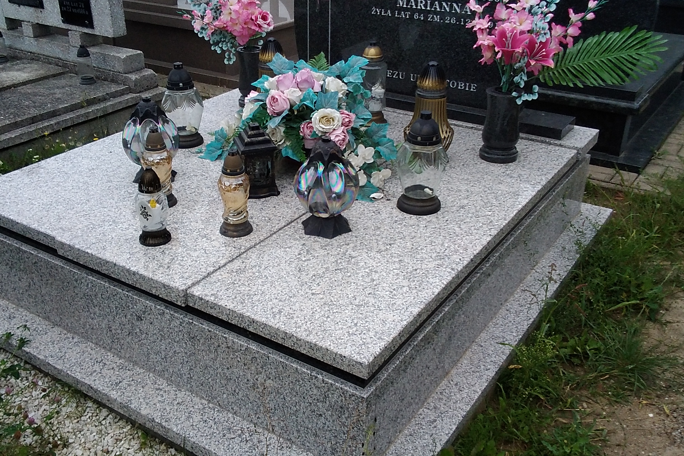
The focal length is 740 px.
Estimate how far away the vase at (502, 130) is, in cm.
278.3
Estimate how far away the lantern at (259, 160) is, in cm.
276.2
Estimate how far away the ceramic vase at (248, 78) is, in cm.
369.7
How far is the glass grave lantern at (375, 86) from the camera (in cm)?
311.4
